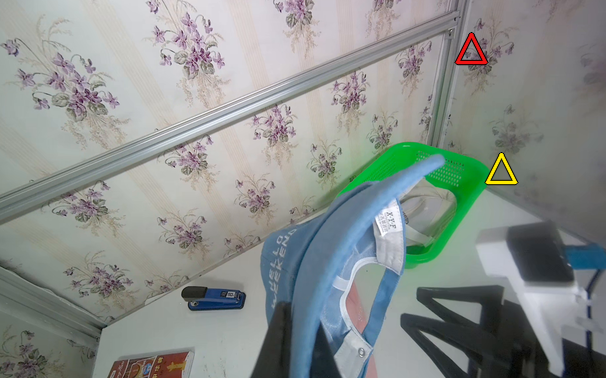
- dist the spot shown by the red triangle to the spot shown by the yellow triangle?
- Estimated: 35 centimetres.
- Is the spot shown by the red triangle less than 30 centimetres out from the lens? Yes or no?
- no
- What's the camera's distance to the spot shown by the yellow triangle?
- Depth: 70 centimetres.
